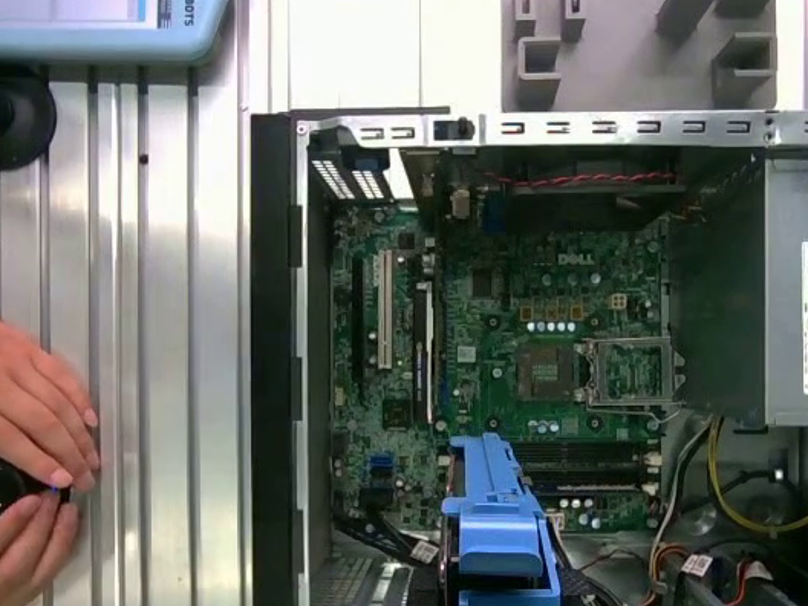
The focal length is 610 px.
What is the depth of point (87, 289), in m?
0.477
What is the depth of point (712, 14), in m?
0.458
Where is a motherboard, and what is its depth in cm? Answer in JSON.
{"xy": [473, 329], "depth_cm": 45.0}
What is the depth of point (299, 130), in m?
0.301
